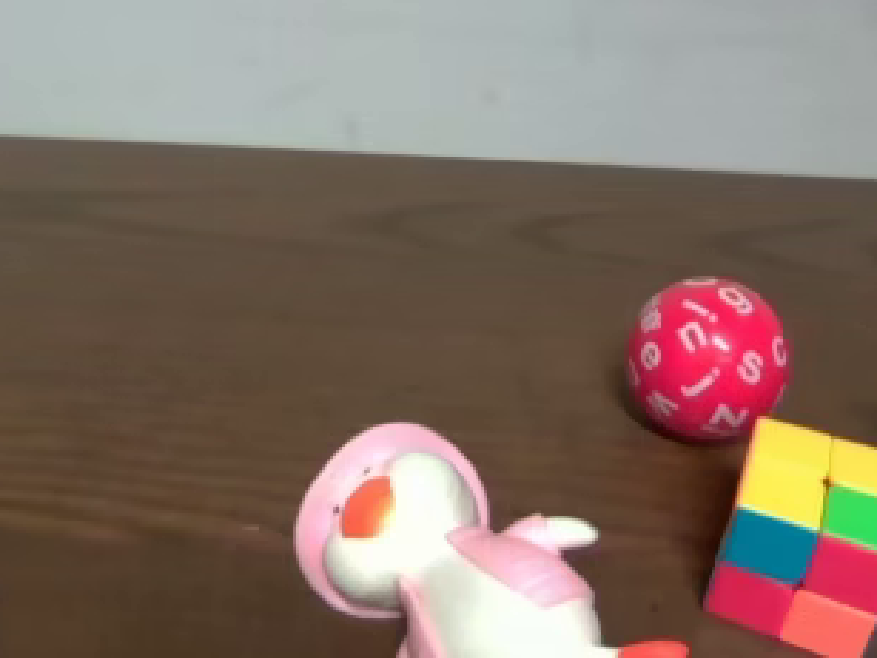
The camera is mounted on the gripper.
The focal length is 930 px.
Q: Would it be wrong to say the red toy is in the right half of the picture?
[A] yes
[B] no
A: [B] no
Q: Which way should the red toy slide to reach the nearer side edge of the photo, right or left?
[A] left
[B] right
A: [B] right
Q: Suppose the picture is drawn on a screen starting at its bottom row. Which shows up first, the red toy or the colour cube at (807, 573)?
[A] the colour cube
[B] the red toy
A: [A] the colour cube
